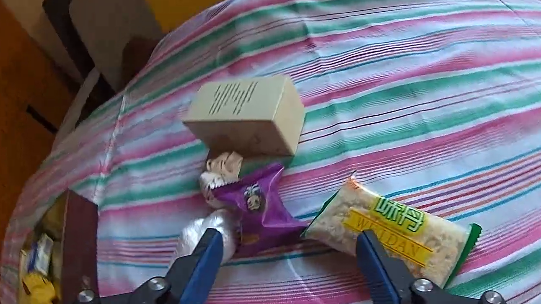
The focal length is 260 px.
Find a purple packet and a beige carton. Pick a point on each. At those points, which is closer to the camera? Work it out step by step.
Purple packet: pixel (267, 224), depth ≈ 17.4 cm
Beige carton: pixel (251, 117), depth ≈ 19.8 cm
Depths: 17.4 < 19.8
Closer: purple packet
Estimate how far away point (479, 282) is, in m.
0.124
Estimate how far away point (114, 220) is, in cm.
26.2
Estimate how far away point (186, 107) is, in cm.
32.2
